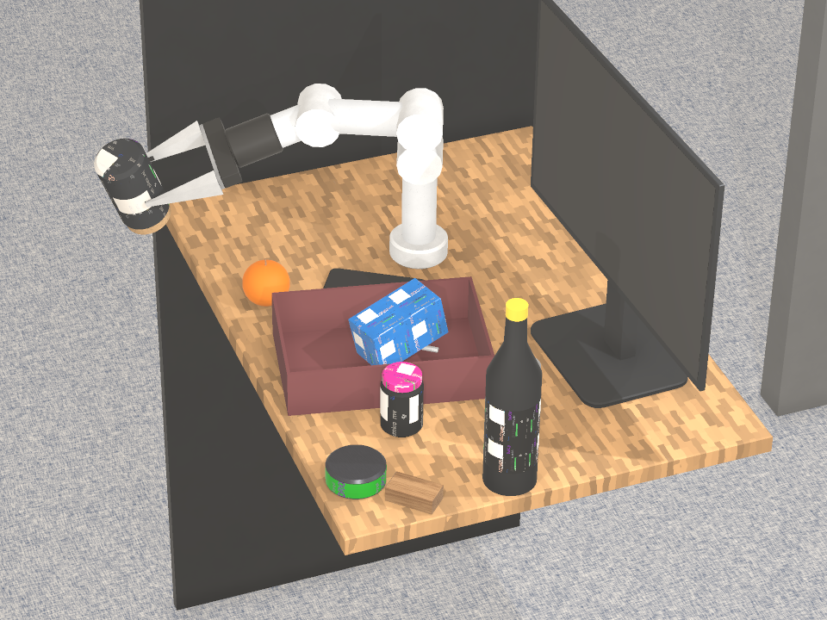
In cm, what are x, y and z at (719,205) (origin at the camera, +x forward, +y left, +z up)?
(347.3, -40.0, 13.7)

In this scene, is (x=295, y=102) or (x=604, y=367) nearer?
(x=604, y=367)

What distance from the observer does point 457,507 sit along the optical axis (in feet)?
11.997

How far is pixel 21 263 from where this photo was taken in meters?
5.643

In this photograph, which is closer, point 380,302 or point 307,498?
point 380,302

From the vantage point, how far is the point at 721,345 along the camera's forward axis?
5.438 metres

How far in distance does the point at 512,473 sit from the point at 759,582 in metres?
1.333

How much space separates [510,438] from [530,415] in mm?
44

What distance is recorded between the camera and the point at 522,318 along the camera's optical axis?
11.571ft

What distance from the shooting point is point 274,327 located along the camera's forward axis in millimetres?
3932

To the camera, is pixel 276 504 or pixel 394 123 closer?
pixel 394 123

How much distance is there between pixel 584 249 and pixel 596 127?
0.731 ft

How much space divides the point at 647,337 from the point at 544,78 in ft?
1.363

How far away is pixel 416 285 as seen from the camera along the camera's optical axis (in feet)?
12.802

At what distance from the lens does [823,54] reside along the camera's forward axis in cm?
475.9

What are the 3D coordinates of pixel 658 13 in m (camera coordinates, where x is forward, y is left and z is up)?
(6.529, -0.602, 0.729)

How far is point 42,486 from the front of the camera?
5.056 metres
